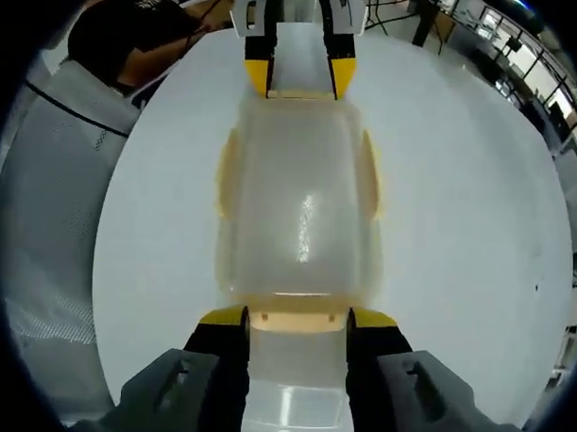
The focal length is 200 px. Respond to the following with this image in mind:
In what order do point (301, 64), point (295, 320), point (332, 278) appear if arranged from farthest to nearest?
point (301, 64) > point (332, 278) > point (295, 320)

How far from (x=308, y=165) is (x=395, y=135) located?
9.5cm

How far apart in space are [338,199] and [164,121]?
0.683 ft

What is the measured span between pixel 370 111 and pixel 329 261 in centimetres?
15.2

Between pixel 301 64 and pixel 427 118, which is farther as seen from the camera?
pixel 301 64

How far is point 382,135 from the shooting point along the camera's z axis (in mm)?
160

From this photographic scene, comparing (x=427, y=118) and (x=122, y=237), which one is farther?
(x=427, y=118)

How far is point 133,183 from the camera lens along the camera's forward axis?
15.8 centimetres

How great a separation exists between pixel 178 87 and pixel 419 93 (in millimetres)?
323

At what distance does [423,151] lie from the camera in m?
0.156

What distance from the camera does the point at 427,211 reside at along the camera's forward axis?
13.8 cm

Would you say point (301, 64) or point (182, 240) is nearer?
point (182, 240)

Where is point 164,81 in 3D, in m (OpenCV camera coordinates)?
(-0.193, -0.210, 0.213)

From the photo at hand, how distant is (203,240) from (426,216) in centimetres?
17.7

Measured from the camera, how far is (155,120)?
18.3 cm

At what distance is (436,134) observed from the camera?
163 millimetres

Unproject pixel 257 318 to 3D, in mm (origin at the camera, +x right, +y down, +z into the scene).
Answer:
(-18, 59, 104)

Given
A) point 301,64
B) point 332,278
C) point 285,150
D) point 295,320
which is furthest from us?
point 301,64

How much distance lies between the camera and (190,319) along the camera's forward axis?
121 mm

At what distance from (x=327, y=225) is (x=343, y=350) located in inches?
3.54

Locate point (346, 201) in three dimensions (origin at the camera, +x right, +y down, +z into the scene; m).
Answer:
(0.042, -0.011, 0.142)

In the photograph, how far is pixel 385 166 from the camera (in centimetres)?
15.1

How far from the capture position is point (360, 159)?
0.152 metres
